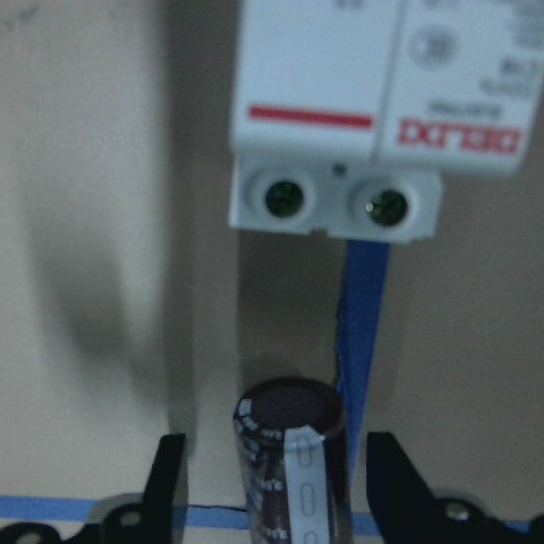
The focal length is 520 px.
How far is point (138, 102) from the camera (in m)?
0.12
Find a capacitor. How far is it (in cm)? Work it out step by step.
Location: (290, 422)
Edges: (241, 464), (345, 459)
Apparent size = √((345 - 241)² + (464 - 459)²) = 104 px
Real size ≈ 2.7 cm
Depth = focal length × real size / apparent size = 520 × 2.7 / 104 = 13.5 cm
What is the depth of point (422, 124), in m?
0.06
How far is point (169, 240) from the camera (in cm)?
13.8
